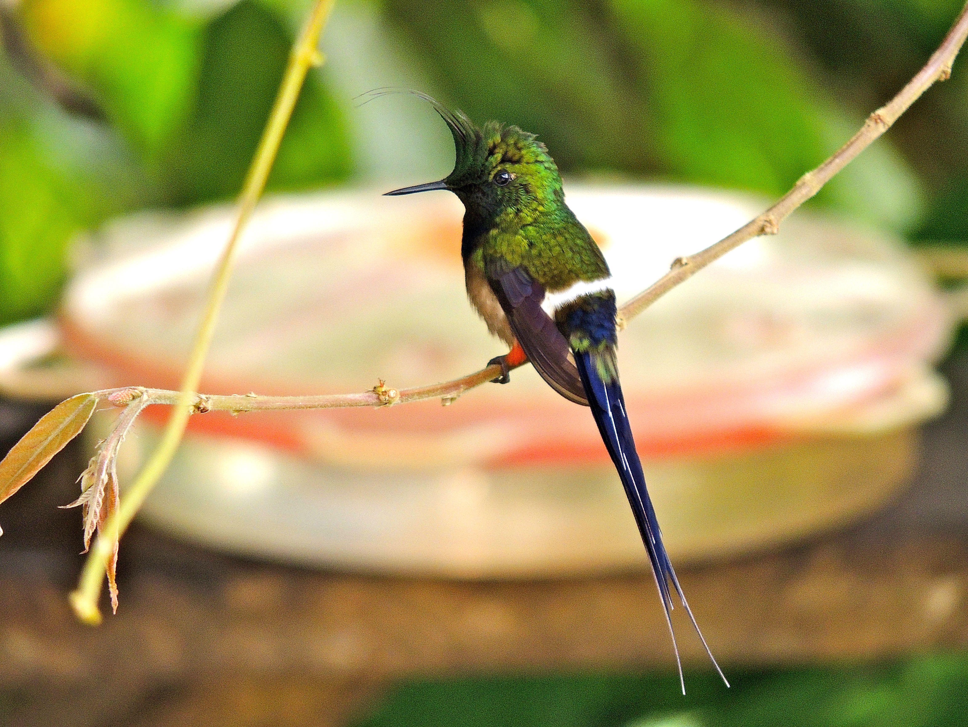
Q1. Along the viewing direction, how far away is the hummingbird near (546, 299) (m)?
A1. 0.28 m

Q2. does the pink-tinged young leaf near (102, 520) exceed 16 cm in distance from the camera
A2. yes

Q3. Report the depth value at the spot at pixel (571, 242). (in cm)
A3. 30 cm

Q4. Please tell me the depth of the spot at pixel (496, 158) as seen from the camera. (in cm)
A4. 28 cm

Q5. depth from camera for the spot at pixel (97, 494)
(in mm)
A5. 258 mm

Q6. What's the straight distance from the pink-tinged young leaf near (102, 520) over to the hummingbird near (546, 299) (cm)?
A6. 8 cm

